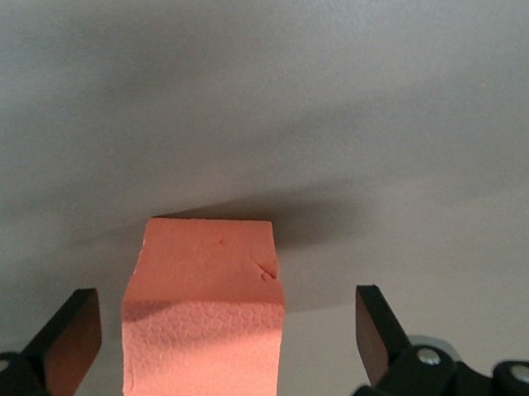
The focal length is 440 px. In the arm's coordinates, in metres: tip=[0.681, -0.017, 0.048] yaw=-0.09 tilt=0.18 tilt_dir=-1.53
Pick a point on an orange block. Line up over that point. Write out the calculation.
Orange block: pixel (204, 313)
Where the gripper would land: (228, 292)
Offset right in the picture ≈ -0.009 m
Offset up in the picture ≈ -0.005 m
Picture right, in the arm's axes = (cos(yaw), sin(yaw)) = (cos(-0.09), sin(-0.09)) = (0.996, -0.090)
Picture up, in the arm's axes = (-sin(yaw), cos(yaw)) = (0.090, 0.996)
Move = offset right · picture right + offset up · picture up = -0.009 · (0.996, -0.090) + (-0.005) · (0.090, 0.996) = (-0.009, -0.004) m
Goal = tip + move = (0.681, -0.017) + (-0.009, -0.004) = (0.672, -0.021) m
Distance to move = √((-0.009)² + (-0.004)²) = 0.010 m
Already lined up (within 0.02 m)? 0.010 < 0.02, so yes
